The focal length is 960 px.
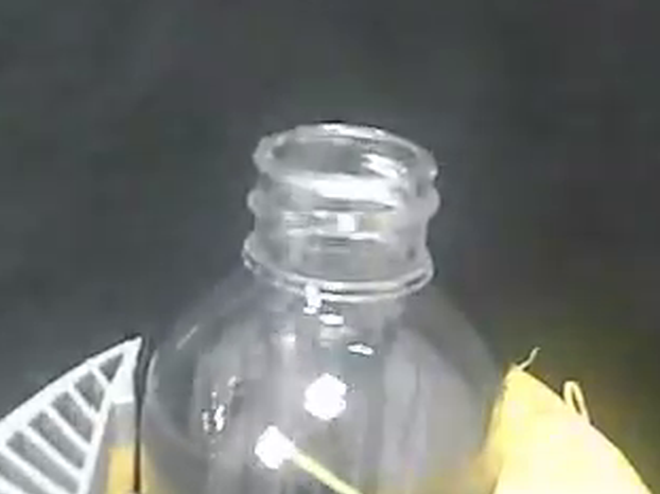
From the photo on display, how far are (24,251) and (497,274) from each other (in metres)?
0.091

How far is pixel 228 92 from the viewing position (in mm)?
185

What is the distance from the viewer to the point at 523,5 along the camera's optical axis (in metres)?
0.187

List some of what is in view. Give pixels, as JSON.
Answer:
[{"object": "uncapped bottle", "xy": [336, 196]}]

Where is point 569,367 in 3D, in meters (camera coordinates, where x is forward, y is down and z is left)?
(0.184, 0.023, -0.045)

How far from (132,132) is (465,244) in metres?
0.068

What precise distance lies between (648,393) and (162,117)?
0.105 metres

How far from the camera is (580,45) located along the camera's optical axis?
7.34 inches

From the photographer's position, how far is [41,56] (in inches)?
7.28

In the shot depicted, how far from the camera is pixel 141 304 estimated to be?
18.3 cm

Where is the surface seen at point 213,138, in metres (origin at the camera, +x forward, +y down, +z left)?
(0.185, -0.021, 0.023)

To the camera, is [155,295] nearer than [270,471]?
No

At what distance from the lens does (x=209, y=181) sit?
18.5 cm

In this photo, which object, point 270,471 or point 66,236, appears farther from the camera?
point 66,236

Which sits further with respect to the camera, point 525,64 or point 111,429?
point 525,64

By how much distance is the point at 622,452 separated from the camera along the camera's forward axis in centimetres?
18.4

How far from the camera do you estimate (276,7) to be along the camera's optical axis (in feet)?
0.610
